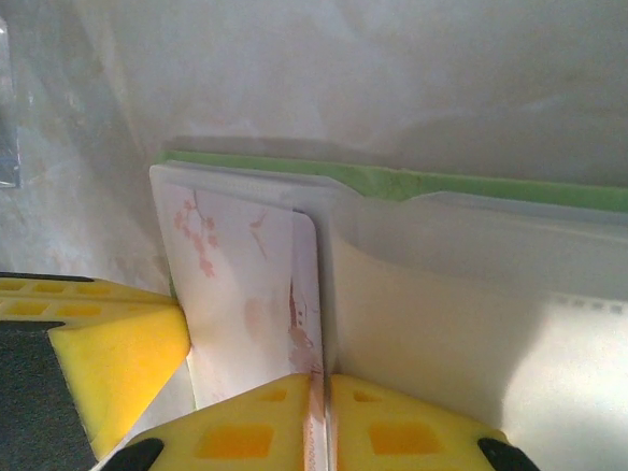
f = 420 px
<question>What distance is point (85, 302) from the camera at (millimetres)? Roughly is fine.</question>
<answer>Somewhere near 118 mm.</answer>
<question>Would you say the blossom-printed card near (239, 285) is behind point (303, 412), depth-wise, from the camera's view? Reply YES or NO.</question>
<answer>YES</answer>
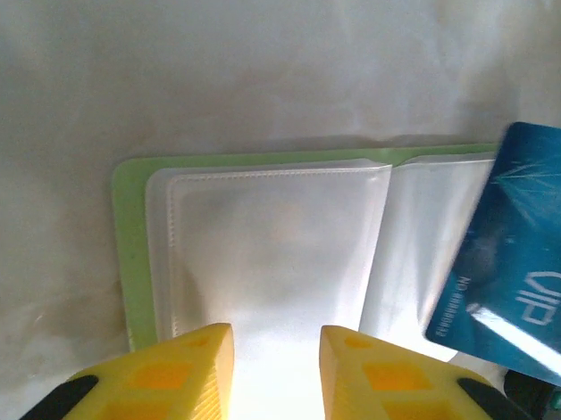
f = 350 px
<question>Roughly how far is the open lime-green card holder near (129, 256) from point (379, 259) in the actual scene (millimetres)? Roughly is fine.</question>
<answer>I'd say 81 mm.</answer>
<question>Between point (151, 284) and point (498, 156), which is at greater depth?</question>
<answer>It's point (498, 156).</answer>
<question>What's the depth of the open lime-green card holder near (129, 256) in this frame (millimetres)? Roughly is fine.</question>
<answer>That's 82 mm.</answer>
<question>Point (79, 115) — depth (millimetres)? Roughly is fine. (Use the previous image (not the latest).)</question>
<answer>I'd say 163 mm.</answer>
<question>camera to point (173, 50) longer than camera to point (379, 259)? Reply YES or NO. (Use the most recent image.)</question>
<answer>NO</answer>
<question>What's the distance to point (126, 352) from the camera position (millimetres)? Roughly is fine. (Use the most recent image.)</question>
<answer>Depth: 91 mm.</answer>
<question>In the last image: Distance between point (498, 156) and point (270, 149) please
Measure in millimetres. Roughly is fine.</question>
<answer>Close to 73 mm.</answer>
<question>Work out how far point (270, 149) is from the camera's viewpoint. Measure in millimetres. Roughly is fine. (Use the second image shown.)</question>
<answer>Maybe 90 mm.</answer>
